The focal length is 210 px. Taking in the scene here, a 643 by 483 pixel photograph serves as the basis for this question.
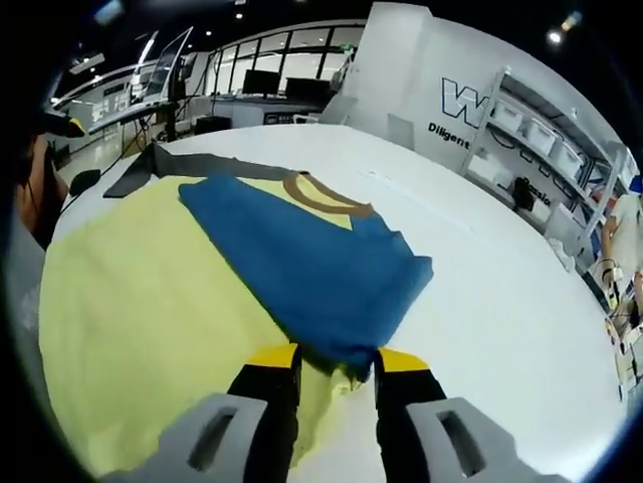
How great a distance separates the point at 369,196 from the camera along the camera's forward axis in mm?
320

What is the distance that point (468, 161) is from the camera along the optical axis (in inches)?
56.99

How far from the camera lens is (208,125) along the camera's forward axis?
177.3 centimetres

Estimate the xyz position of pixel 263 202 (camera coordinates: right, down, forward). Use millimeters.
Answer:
(-81, -58, 234)

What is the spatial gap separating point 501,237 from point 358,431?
482mm

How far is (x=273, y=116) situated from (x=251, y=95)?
88.6 centimetres

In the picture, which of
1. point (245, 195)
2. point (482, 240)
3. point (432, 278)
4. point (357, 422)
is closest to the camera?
point (357, 422)

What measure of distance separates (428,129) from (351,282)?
2569 mm

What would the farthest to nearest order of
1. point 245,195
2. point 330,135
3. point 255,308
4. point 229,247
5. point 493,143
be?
point 493,143 > point 330,135 > point 245,195 > point 229,247 > point 255,308

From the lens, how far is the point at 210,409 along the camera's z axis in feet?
0.159

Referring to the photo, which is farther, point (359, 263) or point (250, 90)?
point (250, 90)

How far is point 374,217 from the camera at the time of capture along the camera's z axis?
0.258m

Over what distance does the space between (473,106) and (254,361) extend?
272.4 cm

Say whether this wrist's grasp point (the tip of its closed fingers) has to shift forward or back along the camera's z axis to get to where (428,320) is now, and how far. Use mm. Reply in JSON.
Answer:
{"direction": "forward", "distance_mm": 38}

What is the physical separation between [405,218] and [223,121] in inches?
95.43

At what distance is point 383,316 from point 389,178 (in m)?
0.346

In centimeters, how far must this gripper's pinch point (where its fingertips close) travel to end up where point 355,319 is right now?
1.7

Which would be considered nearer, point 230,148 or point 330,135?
point 230,148

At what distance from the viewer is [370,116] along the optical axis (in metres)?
2.026

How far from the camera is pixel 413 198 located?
365 mm

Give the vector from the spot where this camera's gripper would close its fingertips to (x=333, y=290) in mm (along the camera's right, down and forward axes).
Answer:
(-11, -26, 34)

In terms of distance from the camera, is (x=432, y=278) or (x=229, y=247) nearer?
(x=229, y=247)

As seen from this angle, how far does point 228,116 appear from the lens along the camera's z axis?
5.956 ft

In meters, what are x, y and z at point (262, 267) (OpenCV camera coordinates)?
(-0.056, 0.012, 0.163)

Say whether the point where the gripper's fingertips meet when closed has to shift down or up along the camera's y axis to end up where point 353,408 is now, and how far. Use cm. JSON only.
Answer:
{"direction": "down", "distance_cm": 3.8}

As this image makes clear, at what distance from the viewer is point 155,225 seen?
166 mm

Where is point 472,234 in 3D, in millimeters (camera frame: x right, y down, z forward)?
(253, -31, 323)
